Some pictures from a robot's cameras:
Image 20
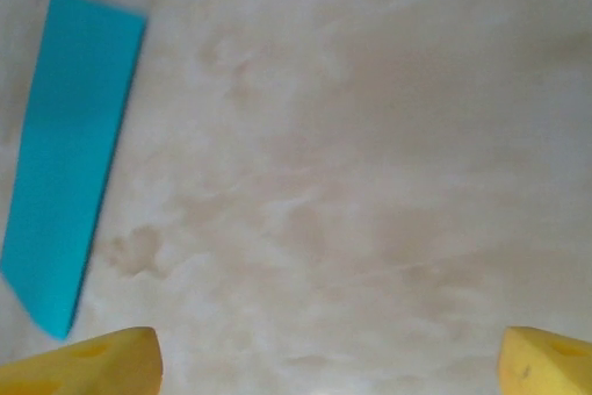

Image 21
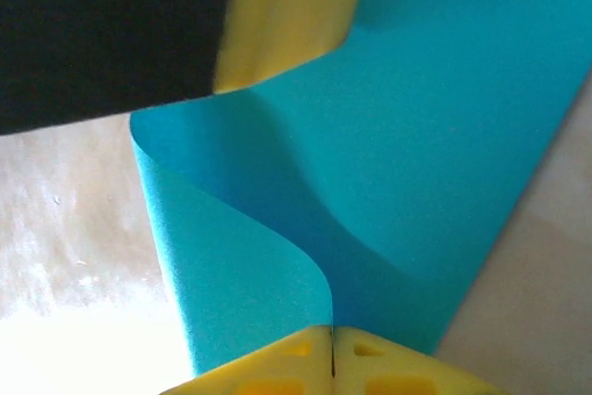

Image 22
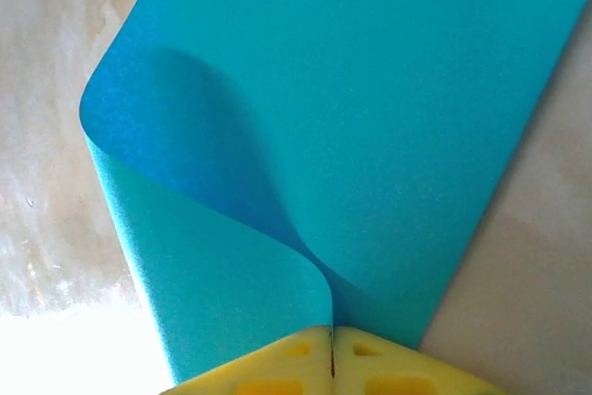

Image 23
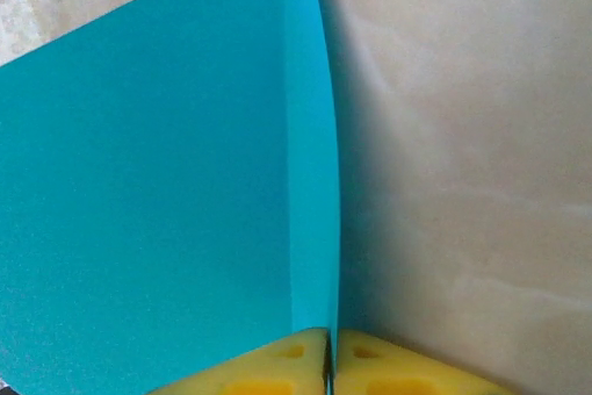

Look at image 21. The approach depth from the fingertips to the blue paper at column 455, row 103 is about 0.012 meters.
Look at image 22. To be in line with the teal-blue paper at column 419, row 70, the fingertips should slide 0.015 meters to the right.
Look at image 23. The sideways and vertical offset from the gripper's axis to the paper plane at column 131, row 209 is 0.039 meters to the left and 0.028 meters up.
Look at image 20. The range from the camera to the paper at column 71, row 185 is 0.271 meters.
